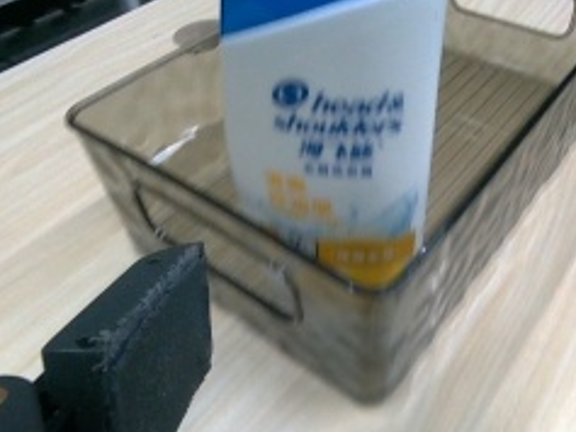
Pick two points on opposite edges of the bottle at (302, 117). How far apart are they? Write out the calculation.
True size ~ 5.8 cm
Endpoints: (227, 117), (433, 117)
Apparent size = 433 - 227 = 206 px
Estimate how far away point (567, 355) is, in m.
0.22
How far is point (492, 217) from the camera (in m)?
0.21
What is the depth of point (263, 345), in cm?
22.2
